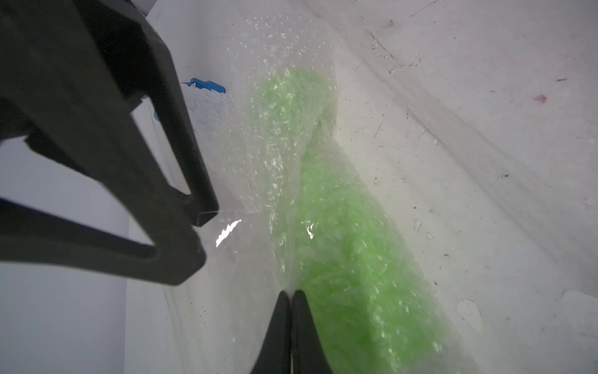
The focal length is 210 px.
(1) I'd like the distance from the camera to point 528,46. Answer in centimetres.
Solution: 12.9 centimetres.
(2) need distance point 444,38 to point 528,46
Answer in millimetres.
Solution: 48 millimetres.
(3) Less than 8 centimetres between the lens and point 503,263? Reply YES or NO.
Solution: NO.
